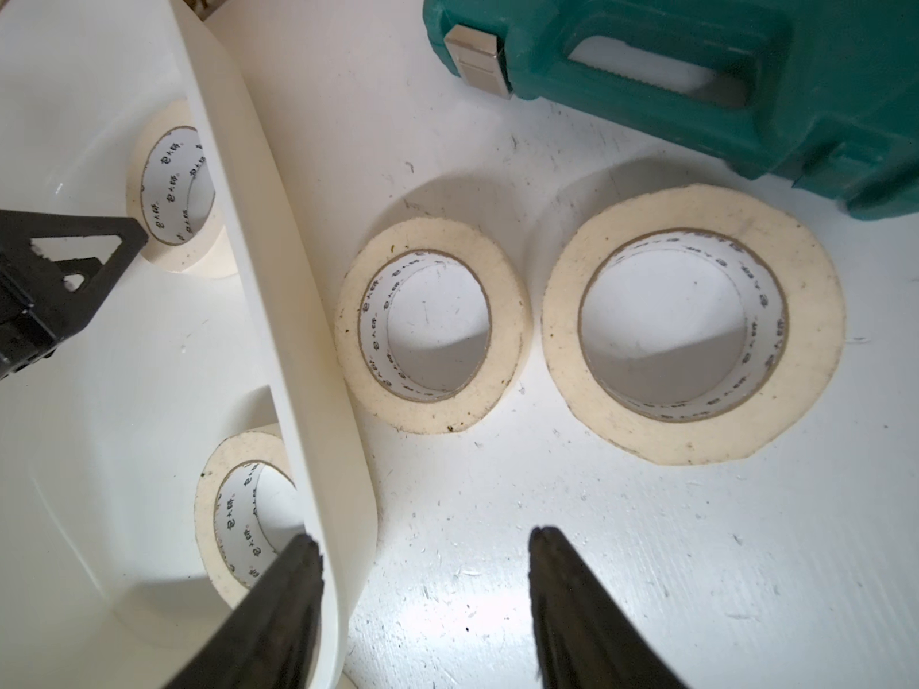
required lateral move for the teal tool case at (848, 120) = right
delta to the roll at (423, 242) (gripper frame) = right by 0.2 cm, then up by 3.6 cm, then forward by 15.3 cm
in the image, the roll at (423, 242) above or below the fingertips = above
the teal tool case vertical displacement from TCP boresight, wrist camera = up by 9.1 cm
